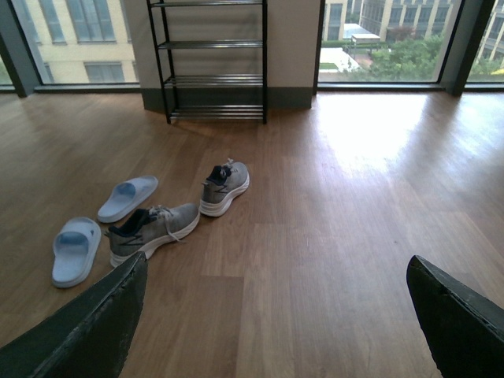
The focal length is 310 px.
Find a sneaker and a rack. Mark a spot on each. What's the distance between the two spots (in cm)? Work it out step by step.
Sneaker: pixel (226, 183), depth ≈ 91.5 cm
Rack: pixel (256, 110), depth ≈ 165.4 cm
Difference across the image ≈ 41.6 cm
Depth difference = 165.4 - 91.5 = 73.9 cm
Distance = √(difference across the image² + depth difference²) = √(41.6² + 73.9²) = 84.8 cm
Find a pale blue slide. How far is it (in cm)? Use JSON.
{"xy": [75, 243], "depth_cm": 78.3}
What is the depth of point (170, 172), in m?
1.166
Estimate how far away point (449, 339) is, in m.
0.080
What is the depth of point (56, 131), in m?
1.510
